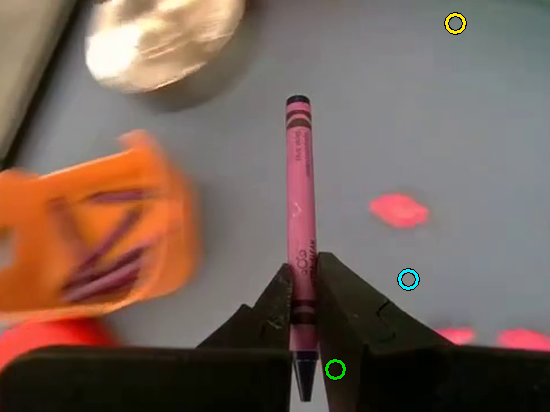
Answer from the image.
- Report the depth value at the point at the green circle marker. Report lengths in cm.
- about 7.0 cm
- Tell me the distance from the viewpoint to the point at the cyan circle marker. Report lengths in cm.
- about 20.7 cm
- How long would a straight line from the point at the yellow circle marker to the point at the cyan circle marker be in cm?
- about 15.6 cm
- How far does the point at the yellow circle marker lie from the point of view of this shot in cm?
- about 22.9 cm
